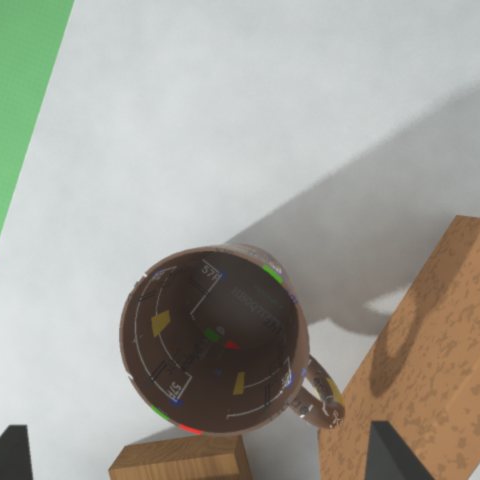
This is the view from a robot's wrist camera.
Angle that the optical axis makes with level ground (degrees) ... 80
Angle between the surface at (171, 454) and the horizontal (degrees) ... 90
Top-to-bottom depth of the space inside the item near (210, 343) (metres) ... 0.074
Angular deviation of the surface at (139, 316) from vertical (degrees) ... 5
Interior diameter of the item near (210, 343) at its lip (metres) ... 0.071
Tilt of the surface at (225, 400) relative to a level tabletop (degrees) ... 85
